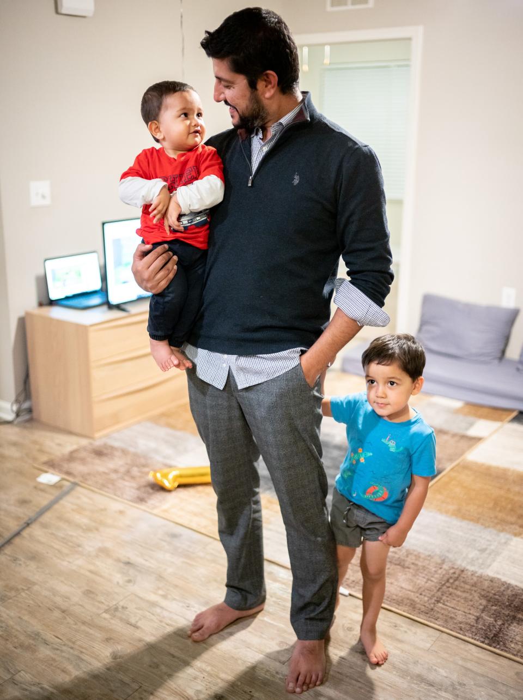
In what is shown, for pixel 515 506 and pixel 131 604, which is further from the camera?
pixel 515 506

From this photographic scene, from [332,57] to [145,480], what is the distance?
12.7ft

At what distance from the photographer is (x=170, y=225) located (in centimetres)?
178

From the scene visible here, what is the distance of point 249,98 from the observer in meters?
1.61

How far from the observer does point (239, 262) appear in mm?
1713

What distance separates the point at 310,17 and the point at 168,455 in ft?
10.2

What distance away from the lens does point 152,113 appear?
1855 millimetres

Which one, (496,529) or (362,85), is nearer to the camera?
(496,529)

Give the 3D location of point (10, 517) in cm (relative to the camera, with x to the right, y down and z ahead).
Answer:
(-96, 64, 278)

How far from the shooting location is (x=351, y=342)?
18.0 feet

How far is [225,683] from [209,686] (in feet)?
0.14

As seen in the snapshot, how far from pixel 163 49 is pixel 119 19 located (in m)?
0.33

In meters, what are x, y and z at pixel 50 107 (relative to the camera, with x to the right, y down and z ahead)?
(-1.05, -1.20, 3.60)

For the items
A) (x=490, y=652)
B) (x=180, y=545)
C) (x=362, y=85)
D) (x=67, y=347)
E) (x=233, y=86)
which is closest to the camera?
(x=233, y=86)

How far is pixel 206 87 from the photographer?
4.43 metres

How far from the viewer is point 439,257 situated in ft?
15.3

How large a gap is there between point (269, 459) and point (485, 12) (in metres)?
3.49

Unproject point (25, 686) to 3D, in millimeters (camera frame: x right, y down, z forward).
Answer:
(-621, 885, 1909)

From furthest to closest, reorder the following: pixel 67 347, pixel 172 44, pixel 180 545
pixel 172 44, pixel 67 347, pixel 180 545

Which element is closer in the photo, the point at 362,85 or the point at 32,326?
the point at 32,326

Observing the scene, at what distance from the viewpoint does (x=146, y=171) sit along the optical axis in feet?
6.08

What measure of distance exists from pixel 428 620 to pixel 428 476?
0.63 m

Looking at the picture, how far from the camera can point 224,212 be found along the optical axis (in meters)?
1.75
